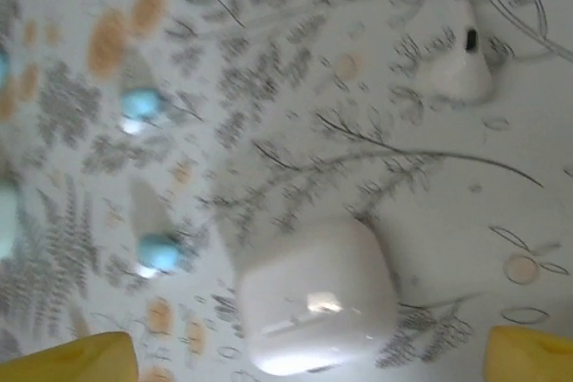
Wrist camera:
To place the white charging case @ (314, 298) at the white earbud, the robot would have to move it horizontally to the right in the image.
Toward the white earbud, the white charging case @ (314, 298) must move in the image in this vertical direction: up.
